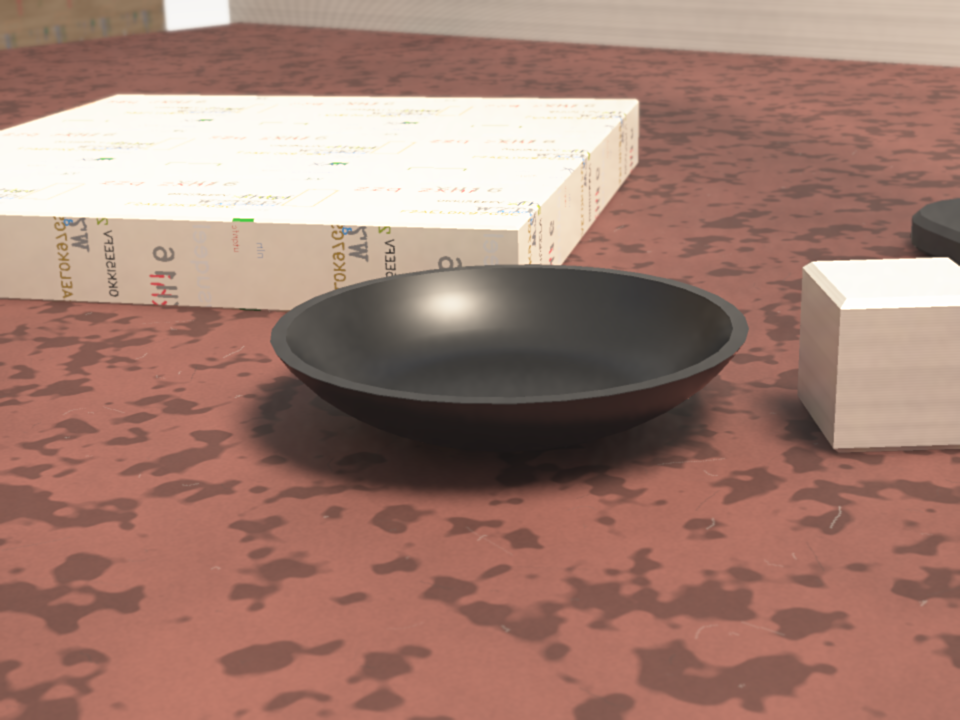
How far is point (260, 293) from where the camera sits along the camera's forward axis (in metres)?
0.368

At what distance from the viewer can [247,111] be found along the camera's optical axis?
0.532 metres

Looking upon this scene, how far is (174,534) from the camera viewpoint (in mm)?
244

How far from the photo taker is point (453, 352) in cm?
31.9

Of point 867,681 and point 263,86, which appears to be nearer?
point 867,681

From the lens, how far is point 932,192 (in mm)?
483

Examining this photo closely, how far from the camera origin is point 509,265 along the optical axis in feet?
1.094

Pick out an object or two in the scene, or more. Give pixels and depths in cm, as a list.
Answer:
- cube (882, 353): 26.4 cm
- box (296, 193): 39.0 cm

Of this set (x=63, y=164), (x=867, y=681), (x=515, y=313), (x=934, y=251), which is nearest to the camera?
(x=867, y=681)

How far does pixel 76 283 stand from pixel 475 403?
0.169 m

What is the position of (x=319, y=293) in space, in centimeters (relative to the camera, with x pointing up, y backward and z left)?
(1.6, -36.4, 3.9)

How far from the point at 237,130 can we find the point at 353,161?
0.249ft

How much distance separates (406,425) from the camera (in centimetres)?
25.8

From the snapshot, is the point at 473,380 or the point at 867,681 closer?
the point at 867,681

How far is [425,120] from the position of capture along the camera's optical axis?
0.502 m

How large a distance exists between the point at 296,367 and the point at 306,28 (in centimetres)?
84.8

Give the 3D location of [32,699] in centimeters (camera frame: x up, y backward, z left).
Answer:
(-4.5, -19.6, 5.9)

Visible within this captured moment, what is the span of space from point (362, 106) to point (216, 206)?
17.0 cm
